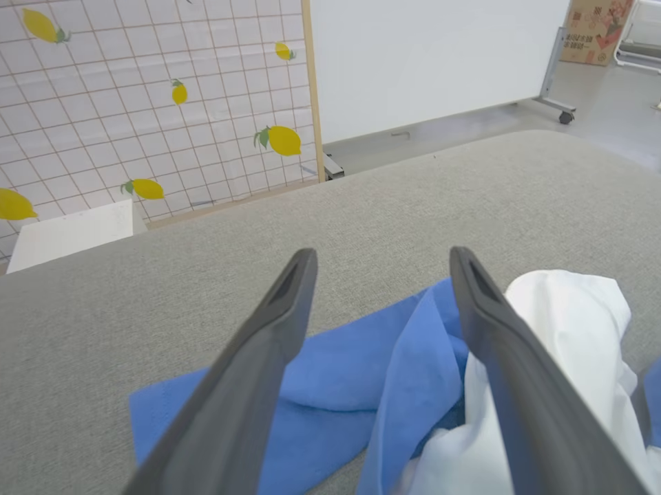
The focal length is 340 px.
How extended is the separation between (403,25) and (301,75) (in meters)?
0.434

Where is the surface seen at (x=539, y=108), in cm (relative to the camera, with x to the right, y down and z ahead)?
(100.8, -67.4, 147.8)

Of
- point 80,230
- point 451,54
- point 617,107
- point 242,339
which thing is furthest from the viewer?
point 617,107

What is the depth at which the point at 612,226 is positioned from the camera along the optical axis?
0.326 metres

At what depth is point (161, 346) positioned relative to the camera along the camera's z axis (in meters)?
0.253

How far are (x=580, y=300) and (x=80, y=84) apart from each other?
830 mm

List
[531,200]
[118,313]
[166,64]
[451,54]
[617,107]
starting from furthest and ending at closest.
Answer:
[617,107] → [451,54] → [166,64] → [531,200] → [118,313]

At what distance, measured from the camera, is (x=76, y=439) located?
0.687ft

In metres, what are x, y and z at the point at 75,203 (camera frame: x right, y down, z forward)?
(-0.543, -0.096, 0.761)

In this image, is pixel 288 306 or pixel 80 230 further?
pixel 80 230

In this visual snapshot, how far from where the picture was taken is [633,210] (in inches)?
13.77

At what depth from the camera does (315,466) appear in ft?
0.616

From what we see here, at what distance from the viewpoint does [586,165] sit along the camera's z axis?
427mm

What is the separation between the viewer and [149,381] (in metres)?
0.233

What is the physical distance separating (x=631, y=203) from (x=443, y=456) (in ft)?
1.327

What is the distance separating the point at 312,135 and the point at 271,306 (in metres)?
0.864

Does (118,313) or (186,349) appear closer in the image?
(186,349)

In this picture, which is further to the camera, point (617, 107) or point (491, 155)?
point (617, 107)

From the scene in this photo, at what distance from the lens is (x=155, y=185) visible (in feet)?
2.651

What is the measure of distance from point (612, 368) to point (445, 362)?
0.097 m

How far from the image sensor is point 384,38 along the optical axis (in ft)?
3.169

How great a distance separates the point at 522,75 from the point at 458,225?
1.365 m

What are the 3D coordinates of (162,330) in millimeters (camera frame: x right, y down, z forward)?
(-124, 61, 263)
